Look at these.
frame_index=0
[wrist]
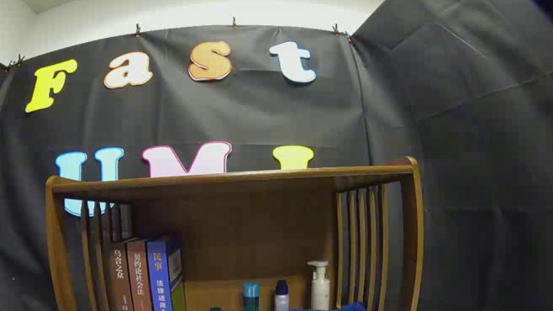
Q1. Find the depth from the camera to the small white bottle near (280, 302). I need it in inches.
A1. 20.6 inches

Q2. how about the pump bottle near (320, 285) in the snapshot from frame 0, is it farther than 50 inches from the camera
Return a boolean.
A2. False

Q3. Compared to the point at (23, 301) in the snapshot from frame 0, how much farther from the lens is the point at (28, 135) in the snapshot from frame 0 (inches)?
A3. 10.0 inches

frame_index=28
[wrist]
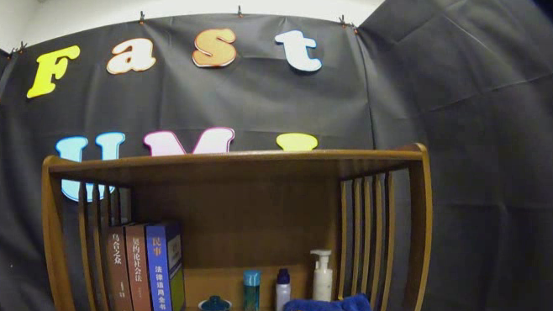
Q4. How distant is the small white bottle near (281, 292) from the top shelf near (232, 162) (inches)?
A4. 14.6 inches

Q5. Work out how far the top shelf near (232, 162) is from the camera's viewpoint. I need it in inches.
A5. 13.9 inches

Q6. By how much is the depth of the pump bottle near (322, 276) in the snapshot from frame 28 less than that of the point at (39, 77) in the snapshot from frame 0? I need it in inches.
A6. 17.6 inches

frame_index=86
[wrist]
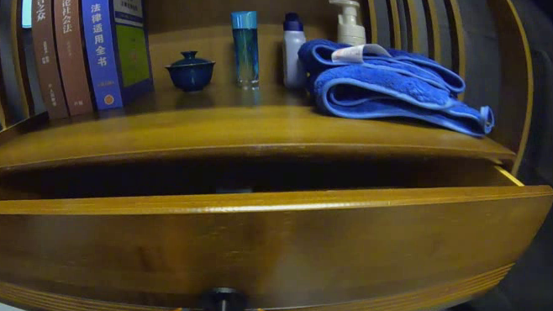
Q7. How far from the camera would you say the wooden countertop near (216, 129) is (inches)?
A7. 7.3 inches

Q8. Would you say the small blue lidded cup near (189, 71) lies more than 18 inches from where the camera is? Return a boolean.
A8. False

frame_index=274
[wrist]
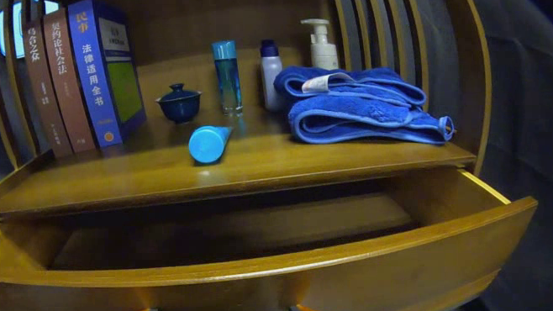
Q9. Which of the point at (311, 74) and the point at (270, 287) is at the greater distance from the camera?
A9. The point at (311, 74)

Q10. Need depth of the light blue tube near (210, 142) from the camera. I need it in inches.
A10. 8.9 inches

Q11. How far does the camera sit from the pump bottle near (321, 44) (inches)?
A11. 16.8 inches

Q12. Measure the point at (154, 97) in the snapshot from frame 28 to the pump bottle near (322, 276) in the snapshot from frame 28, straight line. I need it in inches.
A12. 38.1 inches

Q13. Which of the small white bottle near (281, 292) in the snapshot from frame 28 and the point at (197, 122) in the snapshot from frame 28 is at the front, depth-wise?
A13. The small white bottle near (281, 292) in the snapshot from frame 28

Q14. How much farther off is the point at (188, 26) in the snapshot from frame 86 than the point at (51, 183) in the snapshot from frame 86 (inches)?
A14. 10.8 inches

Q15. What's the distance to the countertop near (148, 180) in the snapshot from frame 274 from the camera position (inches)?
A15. 8.2 inches

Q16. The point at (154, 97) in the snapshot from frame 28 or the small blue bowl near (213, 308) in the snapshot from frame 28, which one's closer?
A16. The small blue bowl near (213, 308) in the snapshot from frame 28

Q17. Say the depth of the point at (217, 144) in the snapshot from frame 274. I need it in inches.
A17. 9.0 inches

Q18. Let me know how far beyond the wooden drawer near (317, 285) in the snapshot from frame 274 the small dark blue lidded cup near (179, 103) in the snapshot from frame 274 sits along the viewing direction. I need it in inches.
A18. 10.6 inches

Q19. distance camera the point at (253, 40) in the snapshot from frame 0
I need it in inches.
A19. 51.3 inches

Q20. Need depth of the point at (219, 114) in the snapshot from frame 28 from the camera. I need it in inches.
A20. 41.9 inches

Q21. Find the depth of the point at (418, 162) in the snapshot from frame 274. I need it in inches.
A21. 8.8 inches

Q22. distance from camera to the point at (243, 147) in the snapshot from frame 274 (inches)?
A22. 10.8 inches

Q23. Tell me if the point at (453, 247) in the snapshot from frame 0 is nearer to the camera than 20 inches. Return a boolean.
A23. False

